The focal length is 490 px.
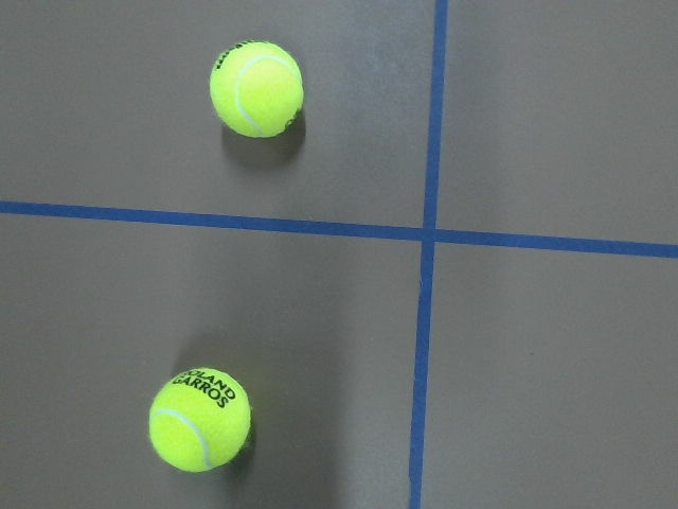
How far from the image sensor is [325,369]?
0.377 metres

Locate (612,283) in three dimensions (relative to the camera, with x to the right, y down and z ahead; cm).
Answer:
(20.7, 2.3, 37.0)

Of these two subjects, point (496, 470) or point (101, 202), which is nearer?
point (496, 470)

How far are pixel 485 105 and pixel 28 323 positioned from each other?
1.341 ft

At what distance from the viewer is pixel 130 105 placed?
0.409 metres

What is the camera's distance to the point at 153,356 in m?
0.387

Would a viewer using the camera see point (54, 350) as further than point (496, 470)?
Yes

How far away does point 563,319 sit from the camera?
1.212ft

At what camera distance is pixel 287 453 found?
0.373 metres

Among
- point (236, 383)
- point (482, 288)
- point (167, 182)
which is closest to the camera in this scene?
point (236, 383)

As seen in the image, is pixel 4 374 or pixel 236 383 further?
pixel 4 374

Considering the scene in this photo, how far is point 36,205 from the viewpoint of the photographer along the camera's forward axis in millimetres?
406

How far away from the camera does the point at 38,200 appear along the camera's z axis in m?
0.406

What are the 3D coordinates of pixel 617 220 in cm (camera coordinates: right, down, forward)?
(21.3, -2.5, 37.4)

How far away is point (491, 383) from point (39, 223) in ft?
1.261

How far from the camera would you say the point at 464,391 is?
1.210 ft

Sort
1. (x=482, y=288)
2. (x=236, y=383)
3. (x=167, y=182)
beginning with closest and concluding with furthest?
(x=236, y=383) → (x=482, y=288) → (x=167, y=182)

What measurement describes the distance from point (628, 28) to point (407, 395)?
0.339 m

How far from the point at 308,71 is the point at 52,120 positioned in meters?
0.221

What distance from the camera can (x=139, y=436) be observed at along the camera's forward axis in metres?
0.381

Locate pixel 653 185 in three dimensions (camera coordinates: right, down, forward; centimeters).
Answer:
(24.1, -5.2, 37.5)

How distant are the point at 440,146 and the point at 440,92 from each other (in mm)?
45

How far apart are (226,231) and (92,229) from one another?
0.111 metres
